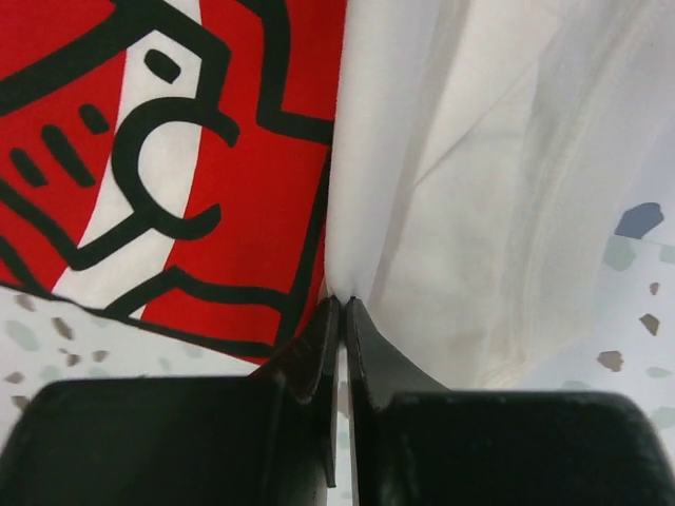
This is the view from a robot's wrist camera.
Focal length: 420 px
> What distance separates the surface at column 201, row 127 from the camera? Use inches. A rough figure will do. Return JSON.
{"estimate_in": 5}
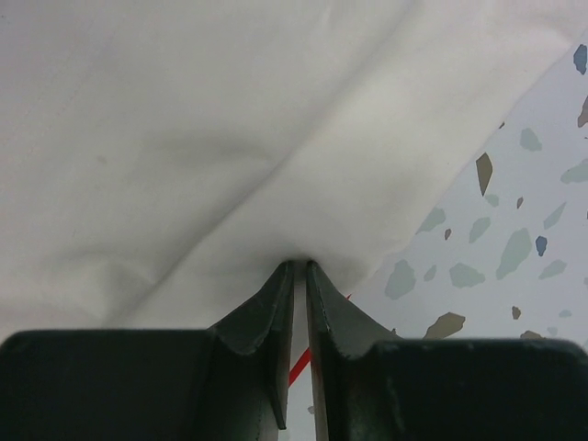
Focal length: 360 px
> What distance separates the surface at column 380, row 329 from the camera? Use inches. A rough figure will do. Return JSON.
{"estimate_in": 3}
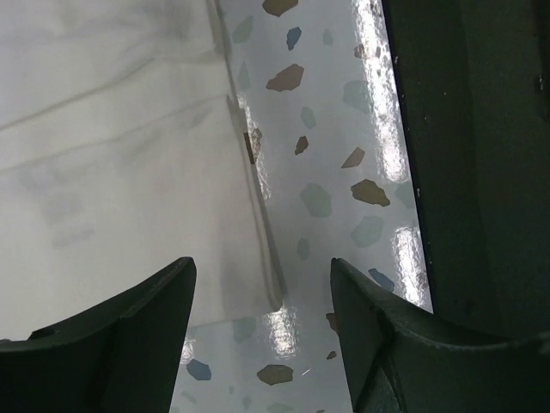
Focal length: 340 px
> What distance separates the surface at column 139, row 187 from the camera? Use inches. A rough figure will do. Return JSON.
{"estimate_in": 8}
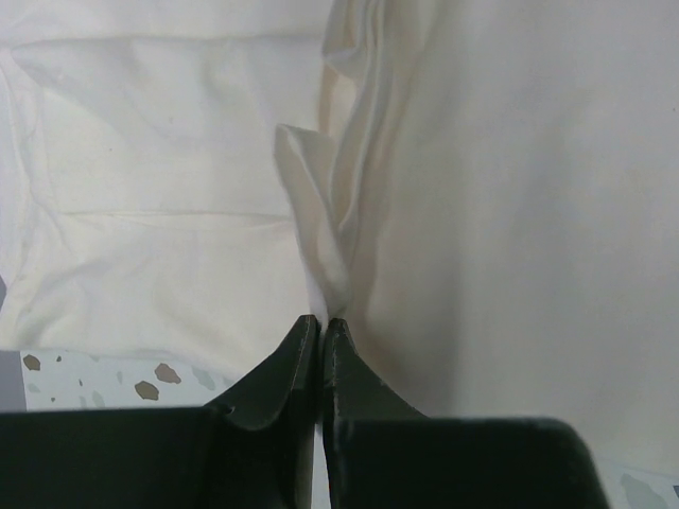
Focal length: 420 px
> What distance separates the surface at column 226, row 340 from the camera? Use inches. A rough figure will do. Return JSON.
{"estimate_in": 9}
